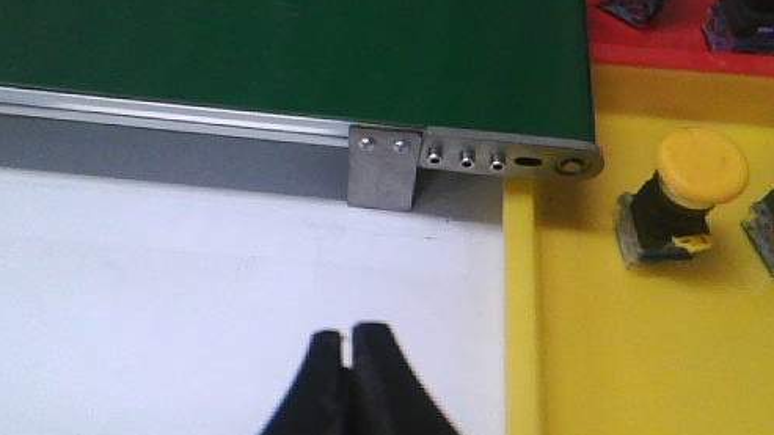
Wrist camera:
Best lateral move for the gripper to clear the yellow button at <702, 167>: left.
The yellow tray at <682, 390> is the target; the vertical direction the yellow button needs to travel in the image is down.
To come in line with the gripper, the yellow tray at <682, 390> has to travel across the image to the left.
